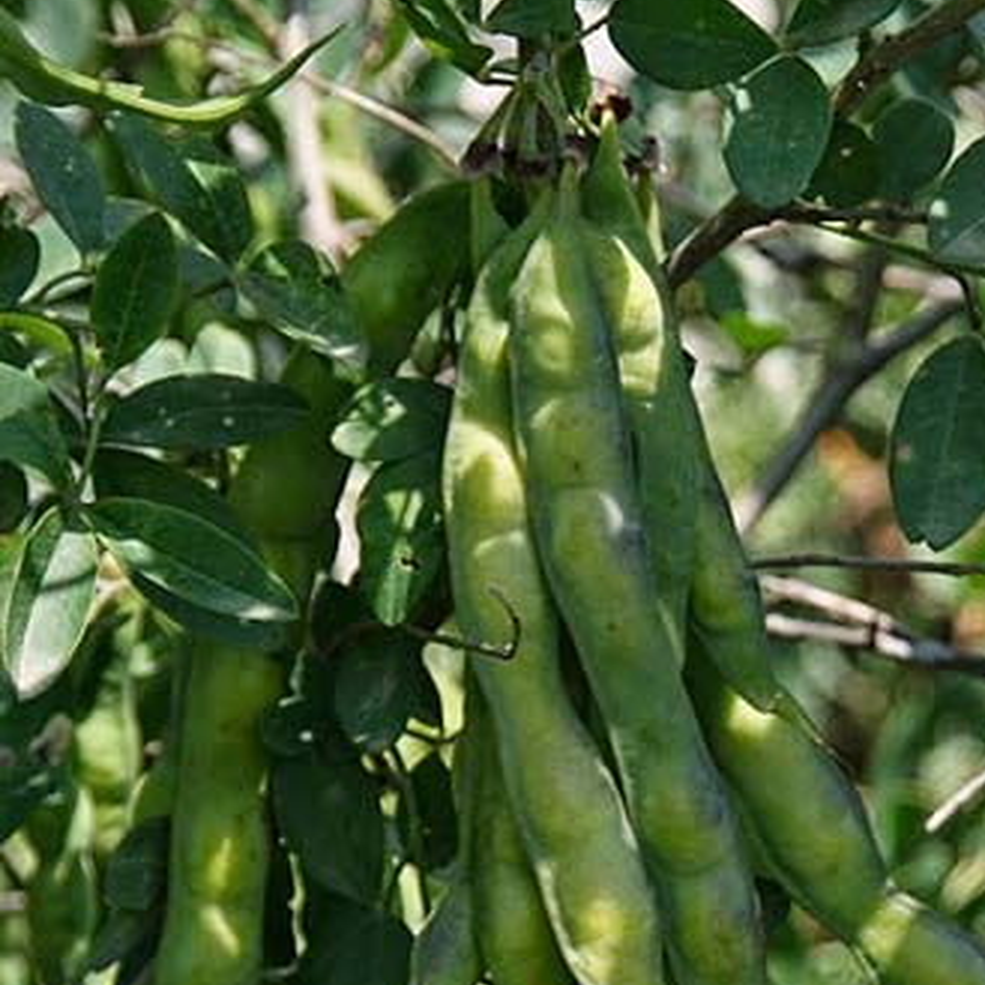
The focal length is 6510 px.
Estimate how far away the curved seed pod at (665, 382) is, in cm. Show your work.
Edges: (599, 132), (760, 709)
Actual size: about 8.1 cm
Size in pixels = sqrt((760 - 599)^2 + (709 - 132)^2) = 599 px
Depth = focal length * actual size / size in pixels = 6510 * 8.1 / 599 = 88.0 cm
